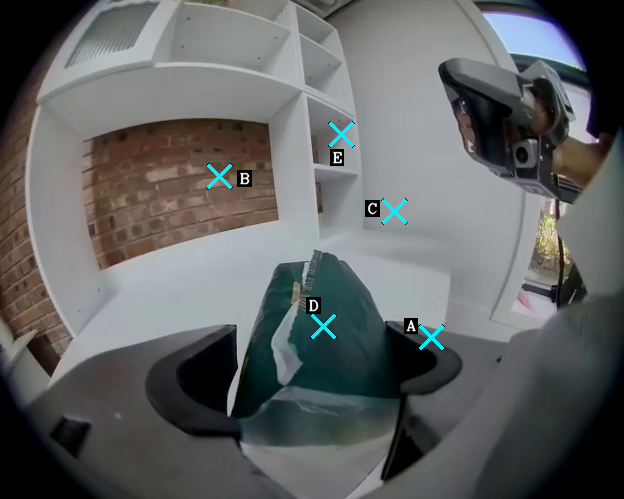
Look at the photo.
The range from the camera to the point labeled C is 733 millimeters.
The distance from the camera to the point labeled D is 61 millimeters.
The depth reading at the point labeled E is 559 millimeters.
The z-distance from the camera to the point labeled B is 494 millimeters.
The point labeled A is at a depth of 49 millimeters.
